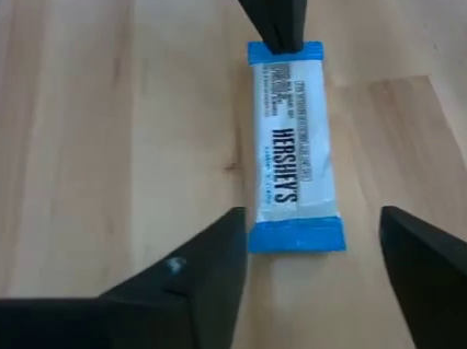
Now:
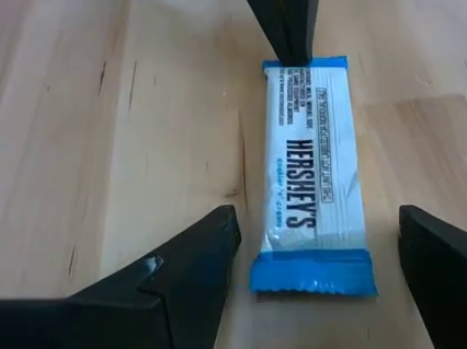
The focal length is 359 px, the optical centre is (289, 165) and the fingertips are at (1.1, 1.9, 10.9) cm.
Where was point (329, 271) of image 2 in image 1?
[309, 234]
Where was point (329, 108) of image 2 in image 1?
[307, 99]
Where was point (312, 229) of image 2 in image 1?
[295, 202]
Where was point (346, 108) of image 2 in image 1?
[322, 97]
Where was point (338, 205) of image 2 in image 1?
[315, 182]
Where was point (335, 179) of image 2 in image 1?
[313, 161]
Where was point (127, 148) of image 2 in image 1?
[146, 138]
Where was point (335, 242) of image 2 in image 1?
[314, 212]
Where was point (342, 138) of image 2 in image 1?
[318, 124]
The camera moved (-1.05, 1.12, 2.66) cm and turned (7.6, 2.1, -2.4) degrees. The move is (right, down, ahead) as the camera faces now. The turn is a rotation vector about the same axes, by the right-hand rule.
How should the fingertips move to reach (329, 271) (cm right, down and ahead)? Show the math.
In image 1: (309, 234)
Lens distortion: small
With the camera's turn undone = (309, 234) rotated by (-7.6, -2.1, 2.4) degrees = (292, 285)
Parallax in x = 292 - 329 = -37 px
Pixels from centre = 292 - 289 = 3 px
Depth = (focal length * move right - pixels from centre * move ahead) / parallax = (359 * (-1.05) - 3 * 2.66) / (-37) = (-376.95 - 7.98) / (-37) = -384.93 / (-37) = 10.4 cm
Right of the camera = (x - centre x) * depth / focal length = (329 - 289) * 10.4 / 359 = 1.2 cm
Down from the camera = (y - centre y) * depth / focal length = (271 - 165) * 10.4 / 359 = 3.1 cm
From the fingertips = (right, down, depth) - fingertips = (1.2, 3.1, 10.4) - (1.1, 1.9, 10.9) = (0.1, 1.2, -0.5) cm
Between the fingers? yes
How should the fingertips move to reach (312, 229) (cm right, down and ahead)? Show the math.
In image 1: (295, 202)
Lens distortion: small
With the camera's turn undone = (295, 202) rotated by (-7.6, -2.1, 2.4) degrees = (279, 251)
Parallax in x = 279 - 312 = -33 px
Pixels from centre = 279 - 289 = -10 px
Depth = (focal length * move right - pixels from centre * move ahead) / parallax = (359 * (-1.05) - (-10) * 2.66) / (-33) = (-376.95 - (-26.6)) / (-33) = -350.35 / (-33) = 10.6 cm
Right of the camera = (x - centre x) * depth / focal length = (312 - 289) * 10.6 / 359 = 0.7 cm
Down from the camera = (y - centre y) * depth / focal length = (229 - 165) * 10.6 / 359 = 1.9 cm
From the fingertips = (right, down, depth) - fingertips = (0.7, 1.9, 10.6) - (1.1, 1.9, 10.9) = (-0.4, 0.0, -0.3) cm
Between the fingers? yes
